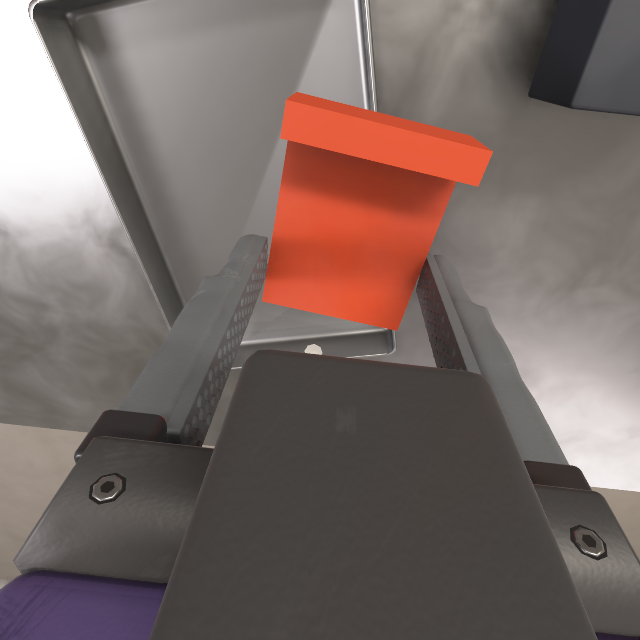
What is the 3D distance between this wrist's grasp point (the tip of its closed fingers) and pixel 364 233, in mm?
17

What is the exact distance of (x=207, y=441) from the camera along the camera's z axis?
17.96 inches

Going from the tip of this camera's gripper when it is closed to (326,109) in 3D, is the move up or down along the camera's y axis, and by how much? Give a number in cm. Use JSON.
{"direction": "up", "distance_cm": 3.6}

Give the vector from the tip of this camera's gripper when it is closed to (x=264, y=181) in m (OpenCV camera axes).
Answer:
(-0.049, -0.076, 0.124)

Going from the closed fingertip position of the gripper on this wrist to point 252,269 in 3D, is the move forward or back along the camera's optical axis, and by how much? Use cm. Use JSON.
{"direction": "back", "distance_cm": 2.9}

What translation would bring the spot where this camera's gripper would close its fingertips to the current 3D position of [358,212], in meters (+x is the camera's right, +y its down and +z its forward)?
(0.004, -0.017, -0.016)

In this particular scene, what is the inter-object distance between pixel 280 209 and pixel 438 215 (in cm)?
5.8

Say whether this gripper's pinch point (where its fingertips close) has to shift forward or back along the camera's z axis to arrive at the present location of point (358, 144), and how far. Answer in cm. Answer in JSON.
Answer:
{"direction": "back", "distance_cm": 5.0}

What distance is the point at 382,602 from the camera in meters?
0.029

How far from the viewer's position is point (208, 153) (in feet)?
0.926

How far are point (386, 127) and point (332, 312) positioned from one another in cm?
8.0

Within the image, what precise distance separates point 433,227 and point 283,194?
5.7 cm

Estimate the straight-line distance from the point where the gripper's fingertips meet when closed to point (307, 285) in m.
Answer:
0.017

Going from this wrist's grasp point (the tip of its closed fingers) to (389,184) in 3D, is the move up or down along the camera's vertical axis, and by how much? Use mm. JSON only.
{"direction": "up", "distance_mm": 25}

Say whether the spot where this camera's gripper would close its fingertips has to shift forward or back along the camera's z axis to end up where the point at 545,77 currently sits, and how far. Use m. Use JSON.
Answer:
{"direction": "forward", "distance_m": 0.044}

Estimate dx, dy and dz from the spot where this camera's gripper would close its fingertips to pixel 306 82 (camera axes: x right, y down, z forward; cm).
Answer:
(-1.8, -12.5, 8.8)

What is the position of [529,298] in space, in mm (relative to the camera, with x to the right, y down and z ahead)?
(171, -18, 333)

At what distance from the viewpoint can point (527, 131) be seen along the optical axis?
0.266 metres

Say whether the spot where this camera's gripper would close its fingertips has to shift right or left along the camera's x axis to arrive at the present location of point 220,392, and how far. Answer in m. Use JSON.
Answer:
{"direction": "left", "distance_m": 0.036}

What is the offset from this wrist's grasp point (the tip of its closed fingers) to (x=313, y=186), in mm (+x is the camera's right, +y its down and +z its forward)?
(-12, -25, -20)
